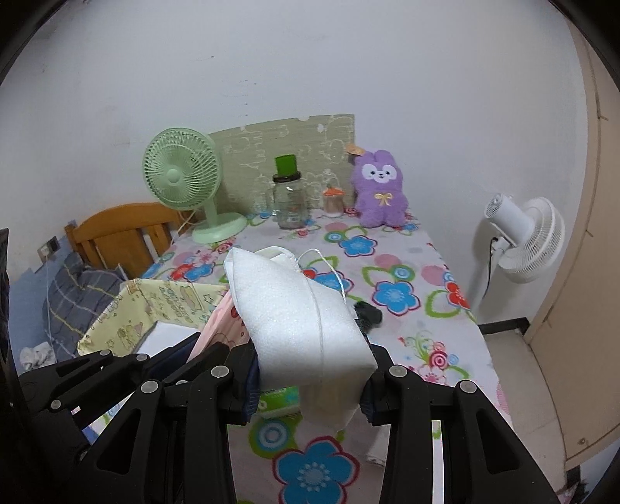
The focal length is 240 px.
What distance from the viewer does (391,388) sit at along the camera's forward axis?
0.236ft

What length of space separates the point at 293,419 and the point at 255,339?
0.199m

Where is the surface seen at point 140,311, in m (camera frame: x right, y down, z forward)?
(-0.281, 0.078, 0.324)

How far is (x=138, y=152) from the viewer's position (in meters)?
0.644

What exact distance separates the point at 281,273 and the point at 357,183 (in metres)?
0.553

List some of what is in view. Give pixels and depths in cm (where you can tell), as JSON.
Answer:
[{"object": "thin string", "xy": [330, 268]}, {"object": "wooden chair", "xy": [120, 232], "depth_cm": 80.6}, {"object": "white fan", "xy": [526, 236]}, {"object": "green packet", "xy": [281, 399], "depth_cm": 22.8}]

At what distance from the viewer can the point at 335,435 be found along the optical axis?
207 millimetres

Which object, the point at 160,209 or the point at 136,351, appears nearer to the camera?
the point at 136,351

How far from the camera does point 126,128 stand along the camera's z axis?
1.917 feet

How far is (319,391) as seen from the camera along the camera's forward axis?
0.080 metres

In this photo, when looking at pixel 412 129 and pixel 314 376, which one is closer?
pixel 314 376

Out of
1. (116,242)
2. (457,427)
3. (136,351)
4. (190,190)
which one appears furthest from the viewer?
(116,242)

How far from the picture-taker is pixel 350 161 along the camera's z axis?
2.109 feet

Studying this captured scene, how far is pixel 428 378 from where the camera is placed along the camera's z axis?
245 millimetres

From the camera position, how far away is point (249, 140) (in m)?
0.629

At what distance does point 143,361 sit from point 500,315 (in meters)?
1.400

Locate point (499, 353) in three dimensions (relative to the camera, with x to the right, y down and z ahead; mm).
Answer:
(1026, 469, 904)
